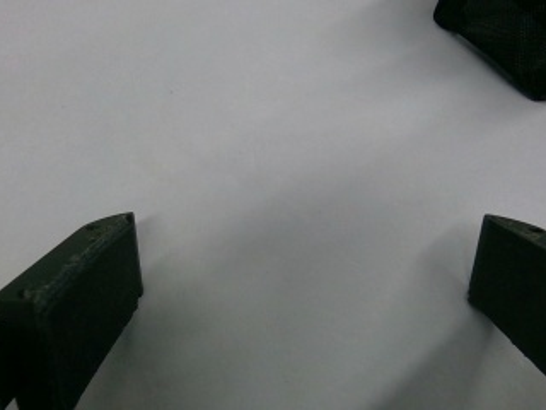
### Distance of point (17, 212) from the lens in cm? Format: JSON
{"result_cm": 11.4}

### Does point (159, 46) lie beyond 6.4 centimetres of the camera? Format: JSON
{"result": true}

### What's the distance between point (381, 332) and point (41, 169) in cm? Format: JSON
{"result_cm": 11.7}

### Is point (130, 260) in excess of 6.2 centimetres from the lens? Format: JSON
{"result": true}

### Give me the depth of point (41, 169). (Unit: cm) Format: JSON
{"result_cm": 12.1}

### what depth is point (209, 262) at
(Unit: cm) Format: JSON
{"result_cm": 10.7}

